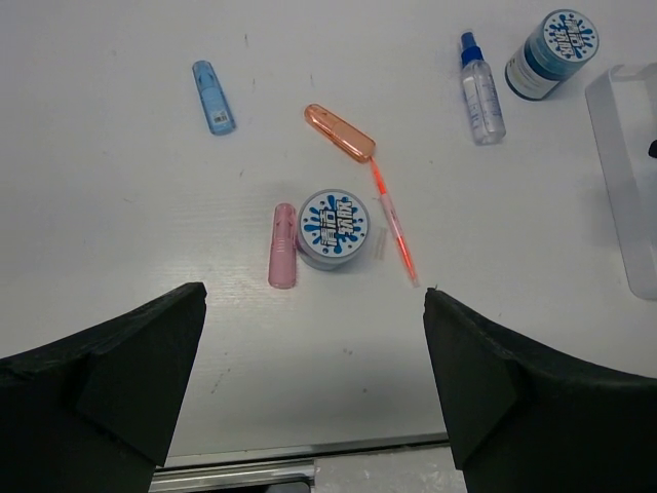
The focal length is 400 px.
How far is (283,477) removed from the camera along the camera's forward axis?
0.365m

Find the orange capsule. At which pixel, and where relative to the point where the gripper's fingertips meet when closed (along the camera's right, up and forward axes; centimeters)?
(339, 131), offset (1.7, 14.0, 27.2)

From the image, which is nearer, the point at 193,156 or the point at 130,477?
the point at 130,477

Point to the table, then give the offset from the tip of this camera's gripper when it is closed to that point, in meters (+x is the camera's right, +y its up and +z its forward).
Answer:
[123, 205], offset (-0.197, 0.061, 0.248)

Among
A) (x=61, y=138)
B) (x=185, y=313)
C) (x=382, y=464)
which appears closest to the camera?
(x=185, y=313)

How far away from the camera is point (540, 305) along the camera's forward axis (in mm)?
424

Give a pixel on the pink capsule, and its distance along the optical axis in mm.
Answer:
(282, 243), 395 mm

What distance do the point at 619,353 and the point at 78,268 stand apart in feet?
1.828

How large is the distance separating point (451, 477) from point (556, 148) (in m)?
0.372

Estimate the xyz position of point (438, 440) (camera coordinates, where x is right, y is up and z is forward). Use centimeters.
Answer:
(10.7, -18.5, 39.0)

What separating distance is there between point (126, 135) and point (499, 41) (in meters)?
0.436

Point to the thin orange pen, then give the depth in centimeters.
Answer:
(395, 220), 42.1 centimeters

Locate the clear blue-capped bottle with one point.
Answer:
[480, 86]

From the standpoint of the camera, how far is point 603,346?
42.2cm

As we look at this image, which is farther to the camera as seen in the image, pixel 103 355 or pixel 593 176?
pixel 593 176

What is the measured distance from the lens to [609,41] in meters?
0.493

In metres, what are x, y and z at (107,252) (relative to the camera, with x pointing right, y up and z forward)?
(-0.214, -0.002, 0.388)

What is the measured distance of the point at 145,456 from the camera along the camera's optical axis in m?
0.103

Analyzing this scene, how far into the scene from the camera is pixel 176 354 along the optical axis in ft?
0.403

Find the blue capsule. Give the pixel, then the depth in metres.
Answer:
(214, 98), 0.413 metres

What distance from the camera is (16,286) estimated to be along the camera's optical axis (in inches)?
14.73

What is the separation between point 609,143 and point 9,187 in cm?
63.3

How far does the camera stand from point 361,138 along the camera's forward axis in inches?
16.67
